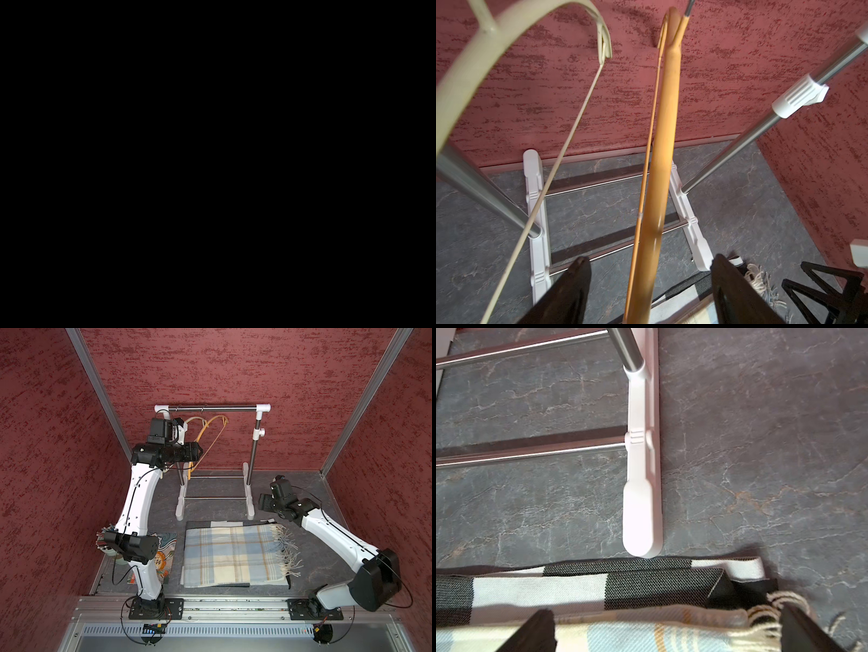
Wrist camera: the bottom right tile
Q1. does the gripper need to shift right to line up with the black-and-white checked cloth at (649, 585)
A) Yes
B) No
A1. B)

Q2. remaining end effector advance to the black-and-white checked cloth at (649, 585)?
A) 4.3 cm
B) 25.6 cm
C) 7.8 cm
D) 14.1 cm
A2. D)

